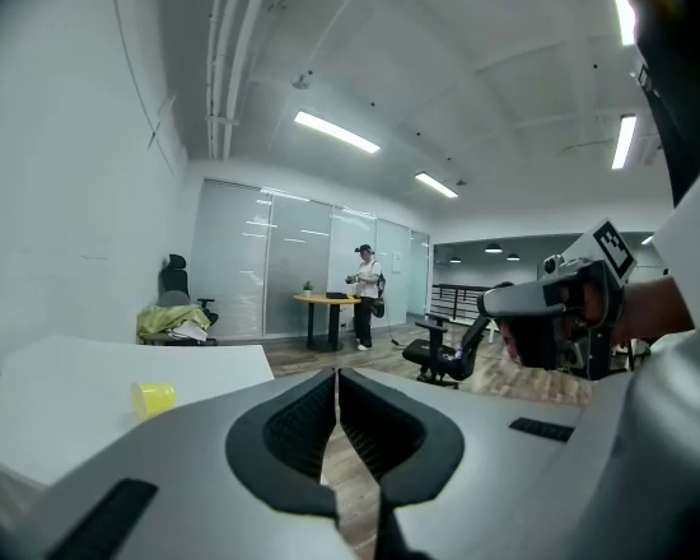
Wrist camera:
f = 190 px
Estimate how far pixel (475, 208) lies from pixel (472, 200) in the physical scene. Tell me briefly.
0.7 ft or so.

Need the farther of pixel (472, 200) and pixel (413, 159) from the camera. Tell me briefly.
Pixel (472, 200), I'd say.

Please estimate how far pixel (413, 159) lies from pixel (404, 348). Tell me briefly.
Roughly 11.4 ft.

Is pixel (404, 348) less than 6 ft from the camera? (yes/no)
no

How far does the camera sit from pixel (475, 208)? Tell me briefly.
Close to 13.0 ft.

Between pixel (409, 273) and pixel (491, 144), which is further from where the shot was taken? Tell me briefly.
Pixel (409, 273) is deeper.

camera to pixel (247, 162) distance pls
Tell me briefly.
Looks like 7.9 ft.

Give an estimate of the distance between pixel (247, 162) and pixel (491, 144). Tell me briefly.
Roughly 14.0 ft in a straight line.

